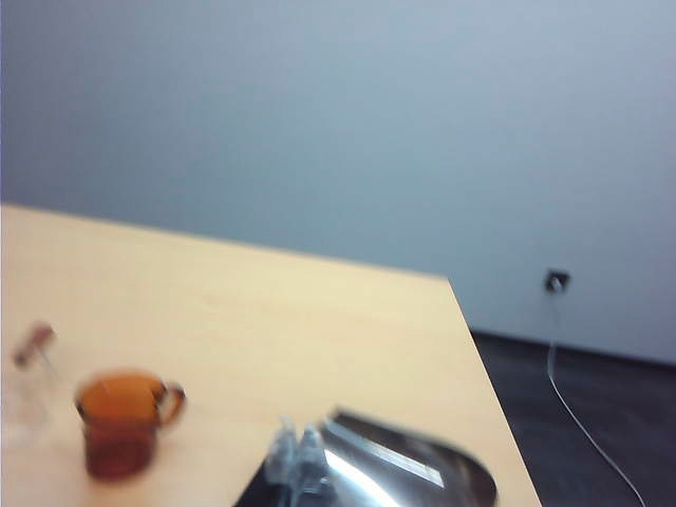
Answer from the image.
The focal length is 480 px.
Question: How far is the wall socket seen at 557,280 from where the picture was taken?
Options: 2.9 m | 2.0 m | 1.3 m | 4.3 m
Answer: 2.0 m

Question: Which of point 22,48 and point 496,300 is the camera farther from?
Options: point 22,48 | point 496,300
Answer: point 496,300

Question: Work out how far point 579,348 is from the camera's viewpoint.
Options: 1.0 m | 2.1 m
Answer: 2.1 m

